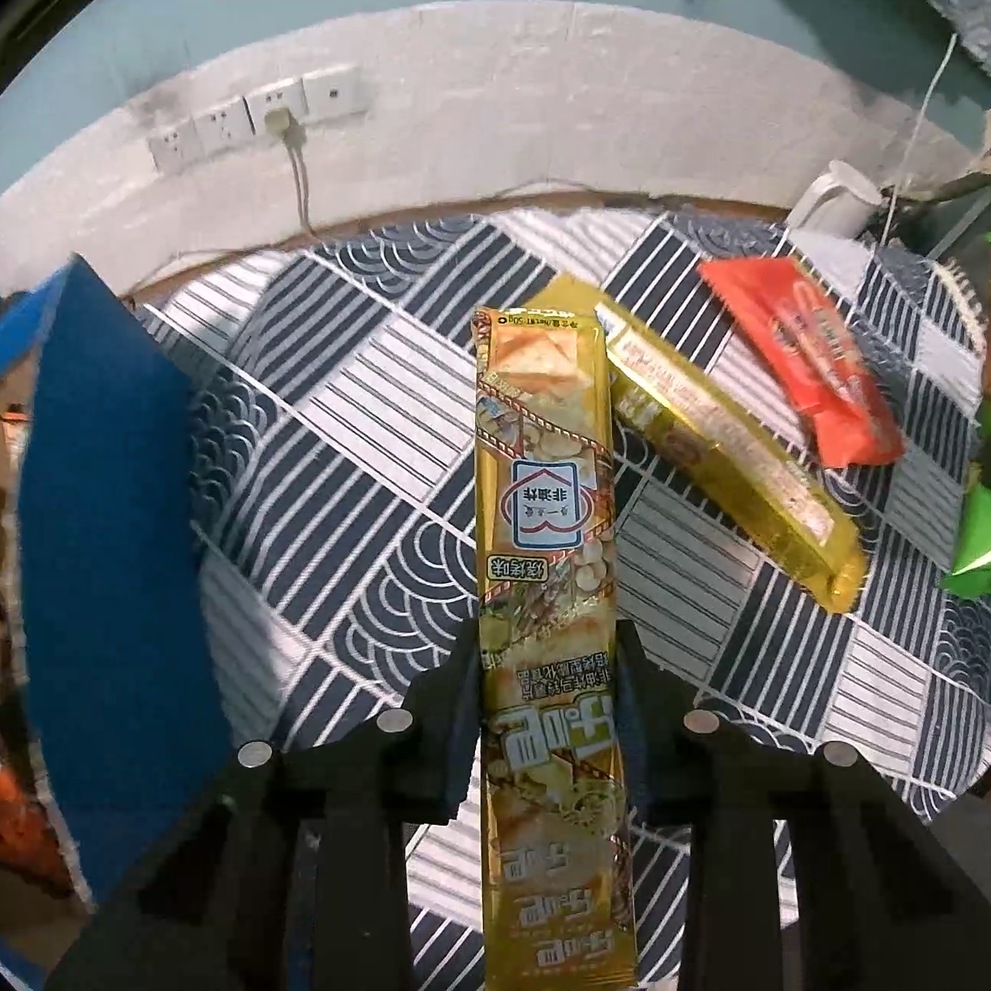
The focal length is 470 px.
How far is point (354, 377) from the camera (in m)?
0.201
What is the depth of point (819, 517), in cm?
19.8
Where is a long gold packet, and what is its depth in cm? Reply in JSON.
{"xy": [557, 853], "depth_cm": 9.0}
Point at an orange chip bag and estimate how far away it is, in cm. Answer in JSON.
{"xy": [775, 301], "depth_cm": 22.1}
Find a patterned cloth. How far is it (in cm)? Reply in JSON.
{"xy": [330, 360], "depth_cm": 20.0}
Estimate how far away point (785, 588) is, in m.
0.219
